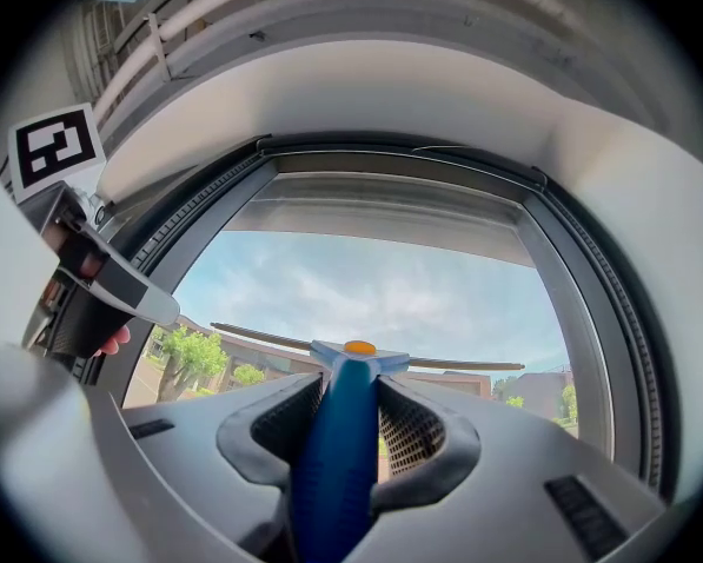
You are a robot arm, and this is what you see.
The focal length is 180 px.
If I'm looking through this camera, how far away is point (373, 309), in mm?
About 350 millimetres.
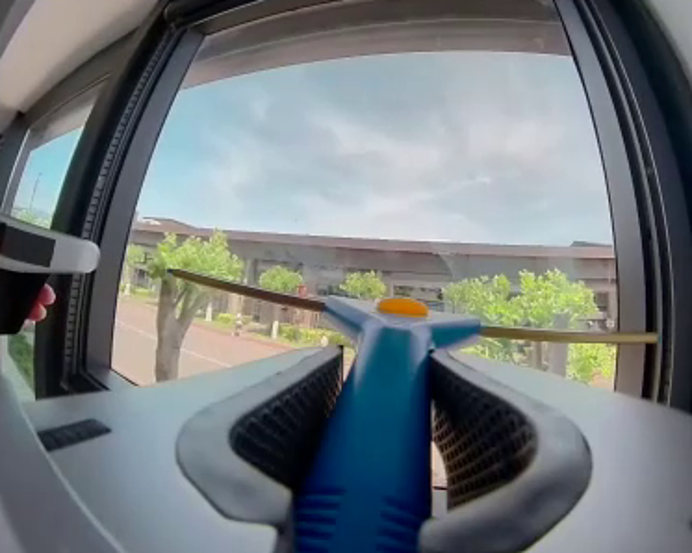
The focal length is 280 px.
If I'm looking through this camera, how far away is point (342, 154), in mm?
About 475 millimetres.
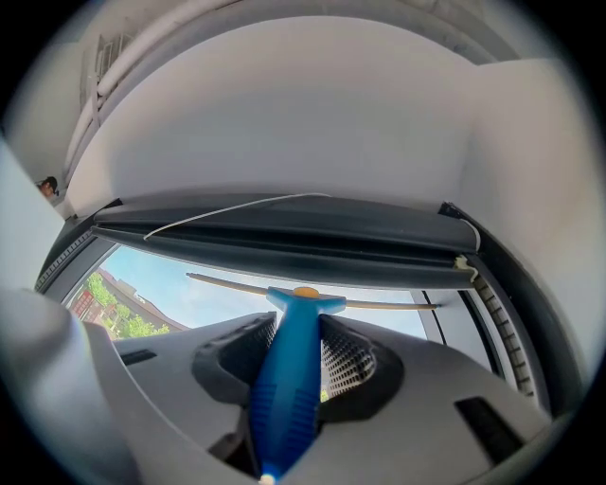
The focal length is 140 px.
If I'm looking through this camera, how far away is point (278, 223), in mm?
About 122 millimetres.
